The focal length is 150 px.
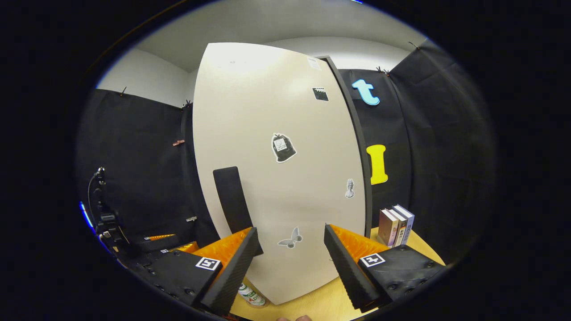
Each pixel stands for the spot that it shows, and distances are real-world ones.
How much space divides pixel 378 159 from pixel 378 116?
371 millimetres

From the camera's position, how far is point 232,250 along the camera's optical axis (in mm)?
91

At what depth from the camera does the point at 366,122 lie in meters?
0.891

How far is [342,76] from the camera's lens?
897 millimetres

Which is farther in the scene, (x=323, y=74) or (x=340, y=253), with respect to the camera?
(x=323, y=74)

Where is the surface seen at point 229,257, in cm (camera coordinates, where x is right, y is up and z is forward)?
(-4.3, -8.0, 8.0)

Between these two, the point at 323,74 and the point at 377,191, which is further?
the point at 377,191

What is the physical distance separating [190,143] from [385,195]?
153.7cm

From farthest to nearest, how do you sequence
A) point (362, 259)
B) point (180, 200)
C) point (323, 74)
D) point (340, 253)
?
point (180, 200), point (323, 74), point (340, 253), point (362, 259)

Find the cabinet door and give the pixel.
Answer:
(276, 169)

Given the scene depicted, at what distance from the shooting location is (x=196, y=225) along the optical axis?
0.796 metres

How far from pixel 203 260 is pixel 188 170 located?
99.7 cm

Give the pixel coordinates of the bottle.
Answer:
(250,295)

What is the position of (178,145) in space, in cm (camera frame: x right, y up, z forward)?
(-80.9, 16.1, 84.3)

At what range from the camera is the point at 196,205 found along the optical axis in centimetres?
81.5

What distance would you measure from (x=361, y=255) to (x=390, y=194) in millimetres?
1115

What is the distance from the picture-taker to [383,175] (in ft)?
2.908

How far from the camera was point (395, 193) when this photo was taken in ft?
2.833

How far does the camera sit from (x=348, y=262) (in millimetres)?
69
